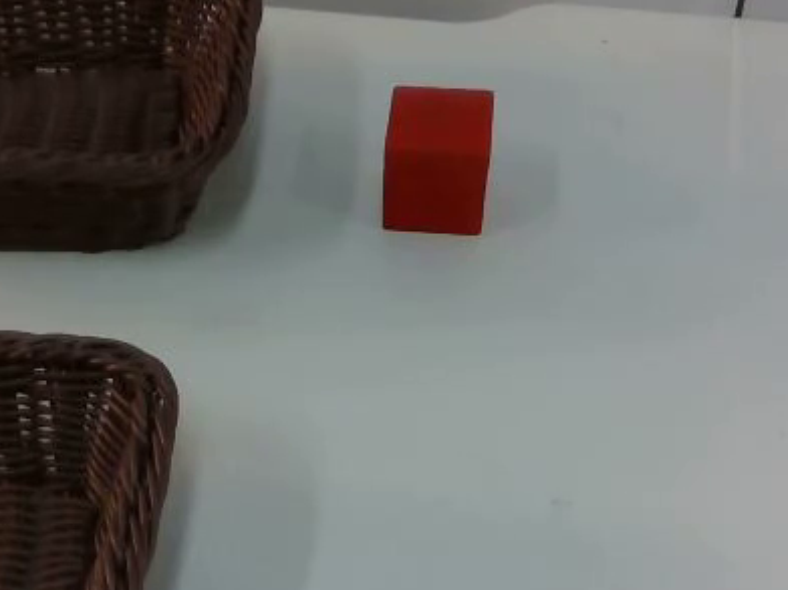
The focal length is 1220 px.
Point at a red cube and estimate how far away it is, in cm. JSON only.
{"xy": [438, 125], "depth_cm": 57.2}
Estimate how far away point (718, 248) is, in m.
0.59
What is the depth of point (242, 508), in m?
0.49
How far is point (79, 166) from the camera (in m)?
0.53
